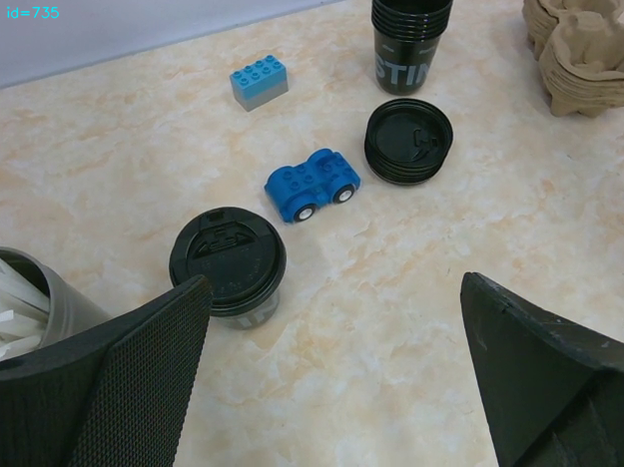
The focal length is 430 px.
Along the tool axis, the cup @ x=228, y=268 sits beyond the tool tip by 10.4 cm.
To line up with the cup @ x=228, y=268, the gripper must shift left.
